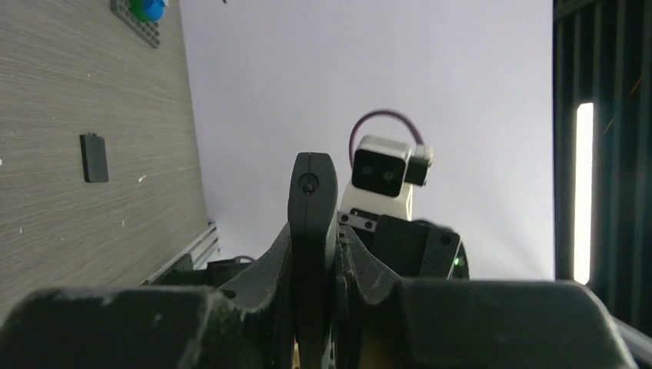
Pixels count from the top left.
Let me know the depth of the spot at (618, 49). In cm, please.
189.6 cm.

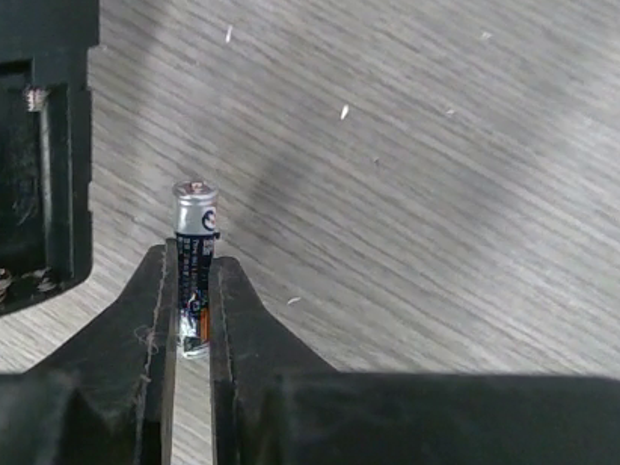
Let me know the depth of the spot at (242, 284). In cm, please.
12.1 cm.

